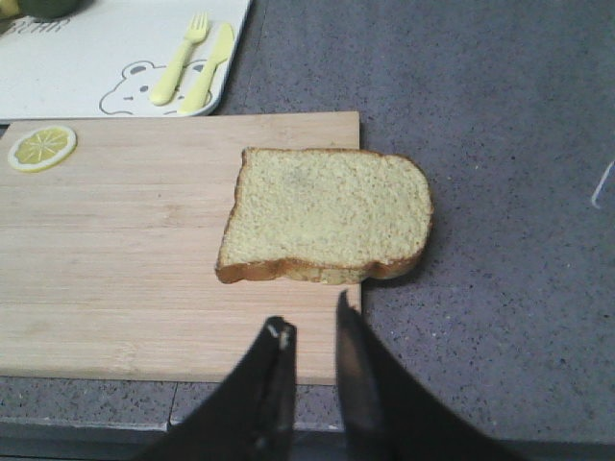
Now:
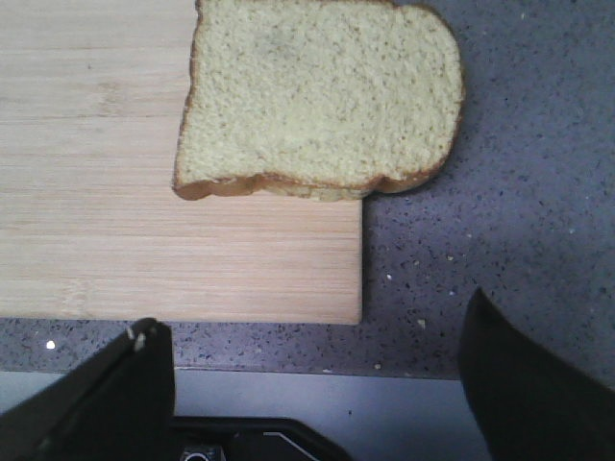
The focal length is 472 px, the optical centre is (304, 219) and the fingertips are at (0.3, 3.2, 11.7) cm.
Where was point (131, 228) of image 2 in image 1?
[178, 303]
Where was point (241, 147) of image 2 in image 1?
[269, 241]
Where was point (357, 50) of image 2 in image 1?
[355, 181]
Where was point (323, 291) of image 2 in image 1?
[329, 351]
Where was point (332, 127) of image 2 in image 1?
[337, 229]
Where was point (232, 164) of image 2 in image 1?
[261, 253]
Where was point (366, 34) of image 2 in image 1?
[361, 172]
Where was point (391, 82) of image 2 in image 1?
[379, 201]
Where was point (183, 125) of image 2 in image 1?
[227, 227]
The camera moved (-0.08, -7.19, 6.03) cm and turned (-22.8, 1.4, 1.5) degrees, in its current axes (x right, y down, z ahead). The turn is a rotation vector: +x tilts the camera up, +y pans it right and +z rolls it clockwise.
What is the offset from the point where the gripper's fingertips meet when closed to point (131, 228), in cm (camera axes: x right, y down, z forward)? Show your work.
Same point in image 1: (178, 303)
Lens distortion: small
Corrected for the turn = (178, 303) rotated by (22.8, -1.4, -1.5) degrees = (164, 116)
Disparity in y = 116 - 228 = -112 px
Pixels from centre = 116 - 219 = -103 px
Depth = (focal length * move down - pixels from centre * move ahead) / disparity = (472 * (-7.19) - (-103) * 6.03) / (-112) = (-3393.68 - (-621.09)) / (-112) = -2772.59 / (-112) = 24.8 cm
Right of the camera = (x - centre x) * depth / focal length = (131 - 304) * 24.8 / 472 = -9.1 cm
Down from the camera = (y - centre y) * depth / focal length = (228 - 219) * 24.8 / 472 = 0.5 cm
From the fingertips = (right, down, depth) - fingertips = (-9.1, 0.5, 24.8) - (0.3, 3.2, 11.7) = (-9.4, -2.7, 13.1) cm
Would closing now pinch that exact spot? no
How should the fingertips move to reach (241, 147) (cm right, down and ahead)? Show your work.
Same point in image 1: (269, 241)
Lens distortion: small
Corrected for the turn = (269, 241) rotated by (22.8, -1.4, -1.5) degrees = (253, 47)
Disparity in y = 47 - 147 = -100 px
Pixels from centre = 47 - 219 = -172 px
Depth = (focal length * move down - pixels from centre * move ahead) / disparity = (472 * (-7.19) - (-172) * 6.03) / (-100) = (-3393.68 - (-1037.16)) / (-100) = -2356.52 / (-100) = 23.6 cm
Right of the camera = (x - centre x) * depth / focal length = (241 - 304) * 23.6 / 472 = -3.2 cm
Down from the camera = (y - centre y) * depth / focal length = (147 - 219) * 23.6 / 472 = -3.6 cm
From the fingertips = (right, down, depth) - fingertips = (-3.2, -3.6, 23.6) - (0.3, 3.2, 11.7) = (-3.5, -6.8, 11.9) cm
Would closing now pinch that exact spot? no
